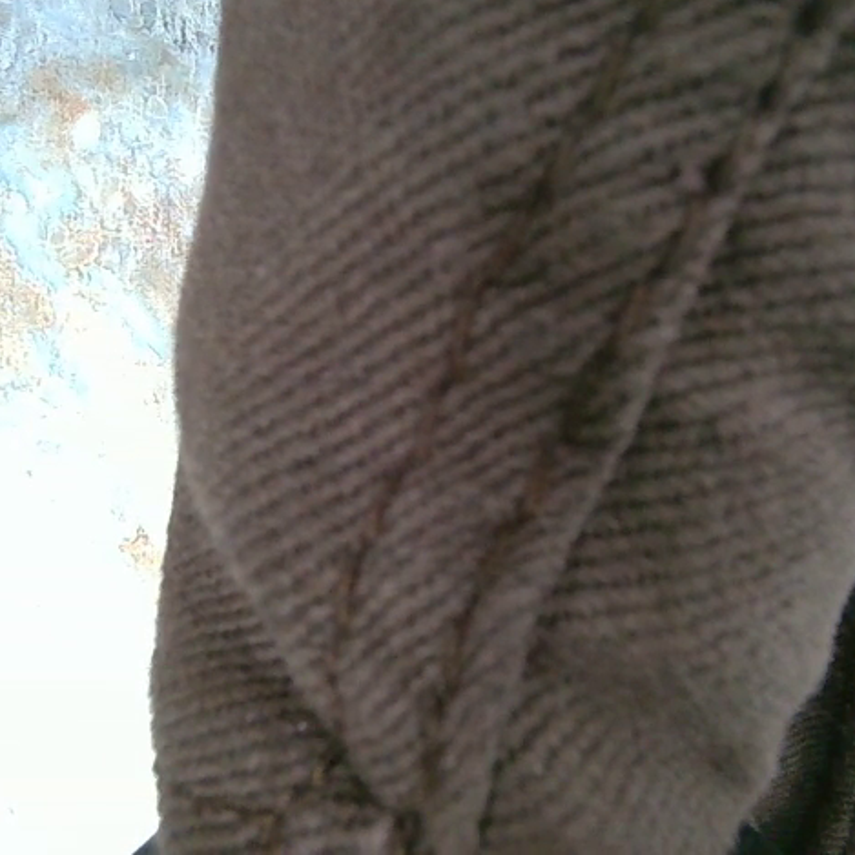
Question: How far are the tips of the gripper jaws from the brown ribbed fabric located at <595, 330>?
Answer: I estimate 61 millimetres.

